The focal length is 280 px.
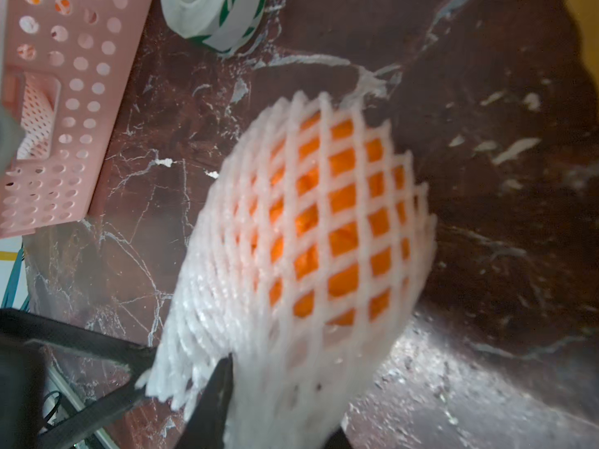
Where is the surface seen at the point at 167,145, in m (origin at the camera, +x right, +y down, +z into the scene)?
(-0.098, -0.055, 0.190)

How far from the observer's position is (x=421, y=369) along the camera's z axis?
127 millimetres

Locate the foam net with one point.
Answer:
(257, 323)

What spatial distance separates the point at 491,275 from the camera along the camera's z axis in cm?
11.1

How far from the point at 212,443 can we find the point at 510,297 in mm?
107

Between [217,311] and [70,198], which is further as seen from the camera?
[70,198]

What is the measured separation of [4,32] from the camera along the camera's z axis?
121 mm

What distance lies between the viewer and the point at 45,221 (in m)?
0.231

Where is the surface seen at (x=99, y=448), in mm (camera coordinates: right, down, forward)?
(-246, 257, 315)

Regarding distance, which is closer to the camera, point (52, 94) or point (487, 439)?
point (487, 439)

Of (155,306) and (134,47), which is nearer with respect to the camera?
(134,47)

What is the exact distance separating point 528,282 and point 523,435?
52 millimetres

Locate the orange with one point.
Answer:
(342, 211)

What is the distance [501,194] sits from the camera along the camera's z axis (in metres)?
0.106

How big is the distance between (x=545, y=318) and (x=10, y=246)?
2.328 feet

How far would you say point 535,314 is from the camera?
0.107 meters

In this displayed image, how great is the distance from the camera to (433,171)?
11.5cm

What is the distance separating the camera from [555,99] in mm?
97

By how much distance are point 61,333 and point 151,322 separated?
123 mm
